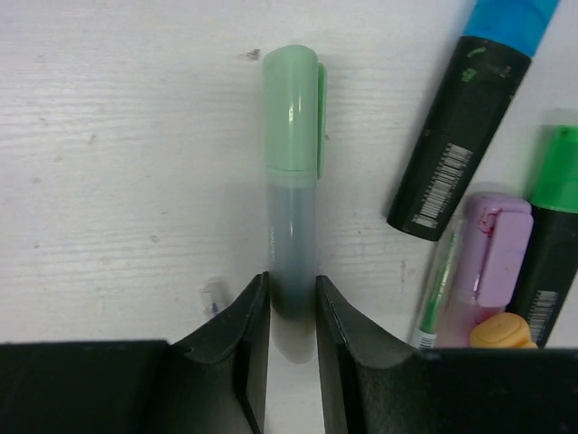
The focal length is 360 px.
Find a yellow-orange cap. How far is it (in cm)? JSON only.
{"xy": [500, 334], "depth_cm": 14.0}
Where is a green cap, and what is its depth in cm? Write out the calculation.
Location: (559, 173)
Edges: (554, 134), (554, 210)
Size in the image = 210 − 134 = 76 px
Physical size ≈ 3.0 cm
Distance from the camera = focal length × physical size ÷ size in the image = 360 × 3.0 ÷ 76 = 14.2 cm
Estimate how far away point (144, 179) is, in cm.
14.2
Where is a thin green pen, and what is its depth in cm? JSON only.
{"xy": [439, 289], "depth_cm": 15.7}
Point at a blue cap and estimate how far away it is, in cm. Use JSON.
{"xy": [509, 18], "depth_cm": 11.9}
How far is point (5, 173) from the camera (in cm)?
13.9
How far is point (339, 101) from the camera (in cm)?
13.7
